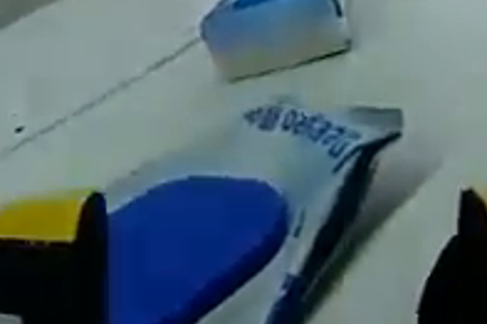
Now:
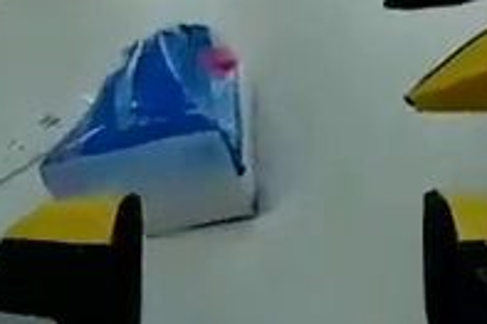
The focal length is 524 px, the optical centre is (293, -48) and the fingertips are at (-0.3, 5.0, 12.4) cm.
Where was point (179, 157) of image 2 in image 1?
[299, 8]
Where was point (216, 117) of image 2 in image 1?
out of view
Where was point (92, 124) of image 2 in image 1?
out of view
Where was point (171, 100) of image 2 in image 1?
out of view
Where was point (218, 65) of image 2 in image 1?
out of view
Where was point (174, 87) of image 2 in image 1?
out of view
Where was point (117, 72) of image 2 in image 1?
out of view
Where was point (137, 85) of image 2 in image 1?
out of view
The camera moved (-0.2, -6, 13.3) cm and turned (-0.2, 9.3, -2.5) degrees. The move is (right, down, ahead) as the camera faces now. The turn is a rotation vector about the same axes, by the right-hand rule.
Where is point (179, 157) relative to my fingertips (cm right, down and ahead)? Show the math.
Same point in image 1: (299, 8)
Lens distortion: too large to triangulate
Depth ~ 22.8 cm
Right of the camera ~ -5.3 cm
Down from the camera ~ 9.6 cm
Offset = (right, down, depth) - fingertips = (-5.3, 9.6, 22.8) - (-0.3, 5.0, 12.4) = (-5.0, 4.6, 10.4) cm
Between the fingers? no
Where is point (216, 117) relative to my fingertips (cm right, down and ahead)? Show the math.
Same point in image 1: out of view, so can't triangulate
Depth ~ 24.0 cm
Right of the camera ~ -3.6 cm
Down from the camera ~ 7.9 cm
Offset = (right, down, depth) - fingertips = (-3.6, 7.9, 24.0) - (-0.3, 5.0, 12.4) = (-3.3, 2.9, 11.6) cm
Between the fingers? no
